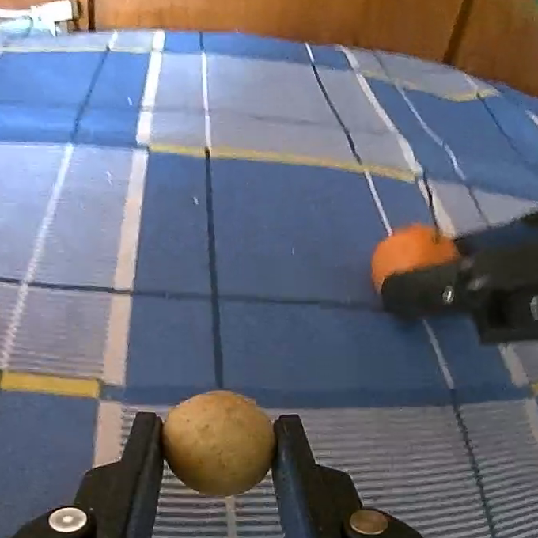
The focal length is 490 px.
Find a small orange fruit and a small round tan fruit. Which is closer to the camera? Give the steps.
Small orange fruit: pixel (418, 246), depth ≈ 18.9 cm
Small round tan fruit: pixel (216, 439), depth ≈ 10.9 cm
Comparison: 10.9 < 18.9
Closer: small round tan fruit
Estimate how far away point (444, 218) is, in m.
0.26
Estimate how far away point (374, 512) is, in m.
0.08
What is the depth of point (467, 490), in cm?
14.9
